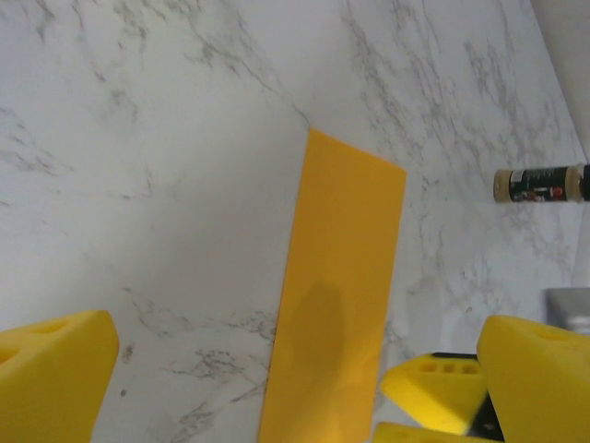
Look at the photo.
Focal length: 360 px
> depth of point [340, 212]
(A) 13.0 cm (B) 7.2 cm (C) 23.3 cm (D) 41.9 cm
C
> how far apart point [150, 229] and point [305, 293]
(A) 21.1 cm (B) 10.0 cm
B
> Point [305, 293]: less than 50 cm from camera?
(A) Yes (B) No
A
